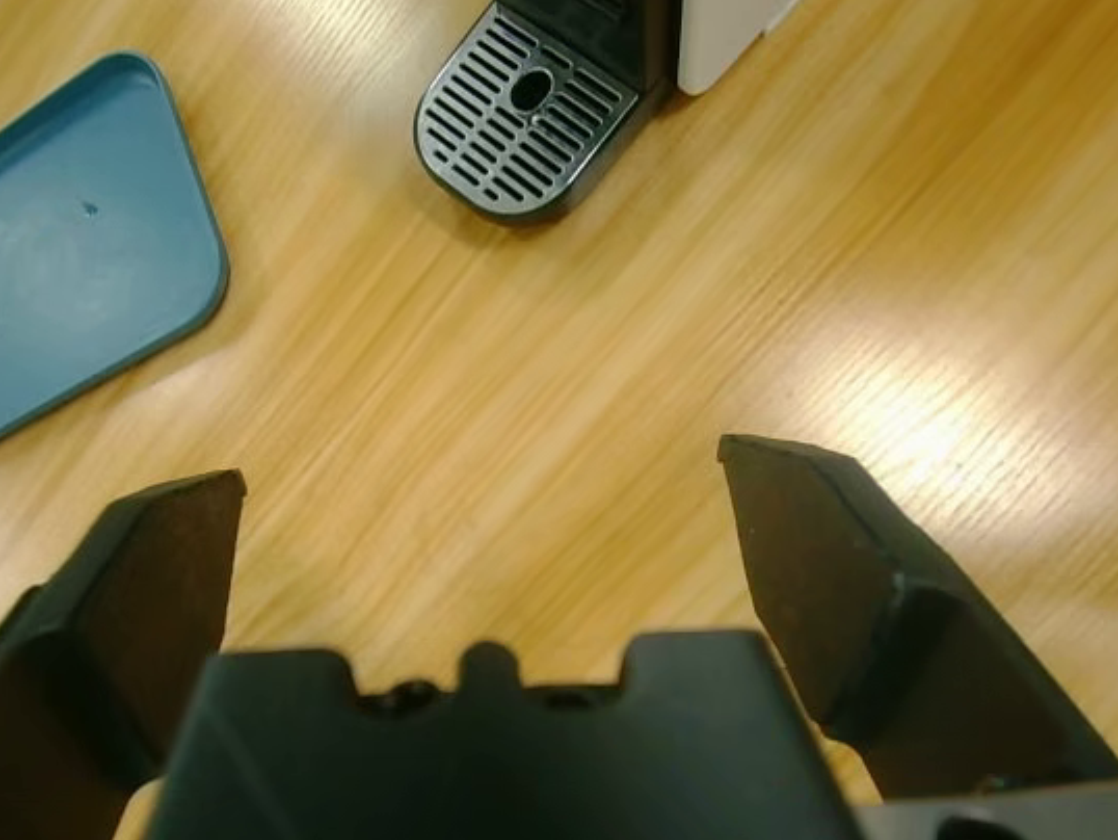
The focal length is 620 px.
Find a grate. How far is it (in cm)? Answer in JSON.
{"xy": [520, 111], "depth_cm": 26.6}
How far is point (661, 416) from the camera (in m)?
0.270
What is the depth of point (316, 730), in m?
0.051
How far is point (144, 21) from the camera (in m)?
0.347
